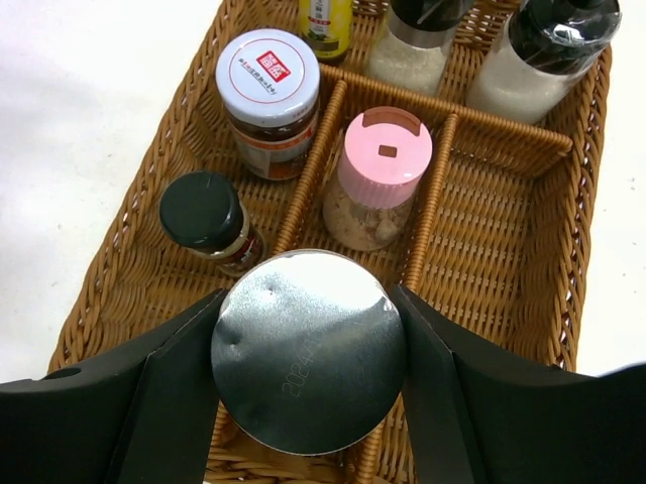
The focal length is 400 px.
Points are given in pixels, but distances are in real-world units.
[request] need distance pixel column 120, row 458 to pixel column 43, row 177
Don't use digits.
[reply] Thirteen inches.
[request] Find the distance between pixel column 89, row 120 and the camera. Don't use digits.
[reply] Thirteen inches.
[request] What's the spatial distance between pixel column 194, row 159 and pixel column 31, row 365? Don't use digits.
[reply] Seven inches.
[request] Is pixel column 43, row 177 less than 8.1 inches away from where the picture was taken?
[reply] Nope.
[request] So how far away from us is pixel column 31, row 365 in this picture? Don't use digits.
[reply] Eleven inches.
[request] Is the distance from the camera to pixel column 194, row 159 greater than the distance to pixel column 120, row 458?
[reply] Yep.
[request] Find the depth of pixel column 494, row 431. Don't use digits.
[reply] Two inches.
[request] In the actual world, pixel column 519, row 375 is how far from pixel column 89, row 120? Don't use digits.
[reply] Fifteen inches.
